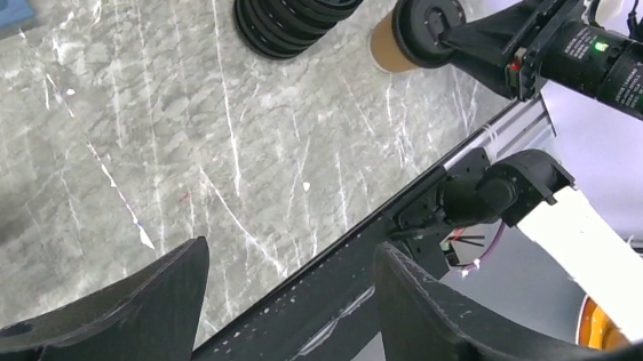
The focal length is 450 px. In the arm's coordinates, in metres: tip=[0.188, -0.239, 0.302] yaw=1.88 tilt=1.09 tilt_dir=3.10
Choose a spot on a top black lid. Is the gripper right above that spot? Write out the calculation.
Top black lid: at (427, 10)
Going straight down, the gripper lands at: (119, 241)
Offset right in the image: about 0.262 m
Offset up in the image: about 0.239 m
Image right, in the arm's axes = (cos(yaw), sin(yaw)) = (cos(1.88), sin(1.88)) = (-0.304, 0.953)
Image up, in the arm's axes = (-sin(yaw), cos(yaw)) = (-0.953, -0.304)
Move = offset right * image right + offset up * image up = 0.262 * (-0.304, 0.953) + 0.239 * (-0.953, -0.304) = (-0.307, 0.177) m
Goal = tip + move = (0.188, -0.239) + (-0.307, 0.177) = (-0.119, -0.062) m
Length of the move = sqrt((-0.307)^2 + 0.177^2) = 0.354 m
Lined up (within 0.02 m)? 0.354 >= 0.02, so no
